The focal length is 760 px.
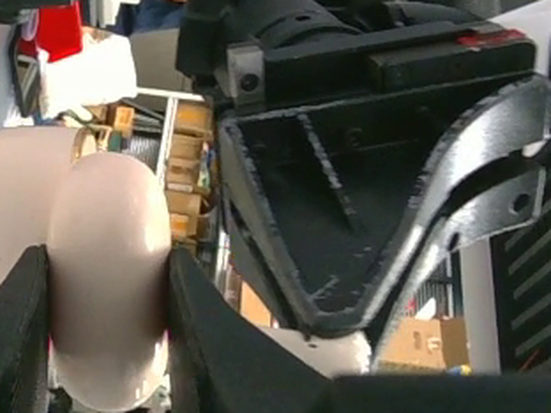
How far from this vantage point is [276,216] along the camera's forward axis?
21.0cm

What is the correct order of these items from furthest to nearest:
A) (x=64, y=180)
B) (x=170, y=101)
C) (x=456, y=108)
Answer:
(x=170, y=101) > (x=456, y=108) > (x=64, y=180)

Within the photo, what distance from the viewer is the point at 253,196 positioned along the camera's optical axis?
8.29 inches

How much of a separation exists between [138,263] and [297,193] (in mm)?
94

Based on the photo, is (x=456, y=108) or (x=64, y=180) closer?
(x=64, y=180)

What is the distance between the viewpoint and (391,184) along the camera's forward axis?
22.6 centimetres

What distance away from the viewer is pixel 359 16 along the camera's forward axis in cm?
34.9

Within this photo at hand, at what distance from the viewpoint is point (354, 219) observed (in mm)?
210

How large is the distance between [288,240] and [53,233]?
8.2 cm

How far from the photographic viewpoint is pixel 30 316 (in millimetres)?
103

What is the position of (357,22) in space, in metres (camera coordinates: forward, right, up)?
(0.348, 0.035, 0.083)

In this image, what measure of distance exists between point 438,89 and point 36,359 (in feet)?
0.563

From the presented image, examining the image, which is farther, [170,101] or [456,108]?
[170,101]

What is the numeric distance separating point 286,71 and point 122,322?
0.130 meters

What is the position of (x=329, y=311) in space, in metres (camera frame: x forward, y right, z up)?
(0.181, 0.011, -0.024)

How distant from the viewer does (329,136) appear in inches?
9.33

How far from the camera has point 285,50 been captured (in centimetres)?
24.6

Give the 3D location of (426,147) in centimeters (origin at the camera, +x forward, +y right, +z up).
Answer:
(24.2, 4.4, 1.8)

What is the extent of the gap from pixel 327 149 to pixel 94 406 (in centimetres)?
12.0

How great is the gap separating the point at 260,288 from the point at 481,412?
181mm

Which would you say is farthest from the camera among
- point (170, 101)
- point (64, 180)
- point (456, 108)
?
point (170, 101)

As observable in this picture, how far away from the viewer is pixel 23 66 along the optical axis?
38.07 inches
